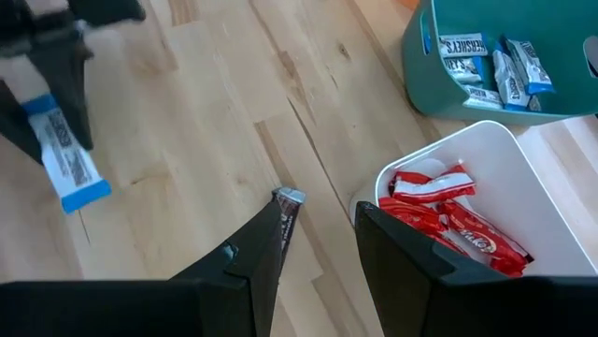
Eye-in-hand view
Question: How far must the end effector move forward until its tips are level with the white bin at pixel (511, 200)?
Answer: The white bin at pixel (511, 200) is 14.5 cm ahead.

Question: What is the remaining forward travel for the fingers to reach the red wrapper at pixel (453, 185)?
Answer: About 16.6 cm along the axis.

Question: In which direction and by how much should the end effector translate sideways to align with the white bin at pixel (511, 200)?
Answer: 18.0 cm right or so.

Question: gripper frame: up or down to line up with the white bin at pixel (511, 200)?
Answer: For pointing at the white bin at pixel (511, 200), the required vertical shift in the gripper's frame is down.

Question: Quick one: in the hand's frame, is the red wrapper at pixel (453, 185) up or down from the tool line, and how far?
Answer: The up/down move of the end effector in its own frame that lines it up with the red wrapper at pixel (453, 185) is 6.2 cm down.

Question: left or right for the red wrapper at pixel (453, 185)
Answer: Right!

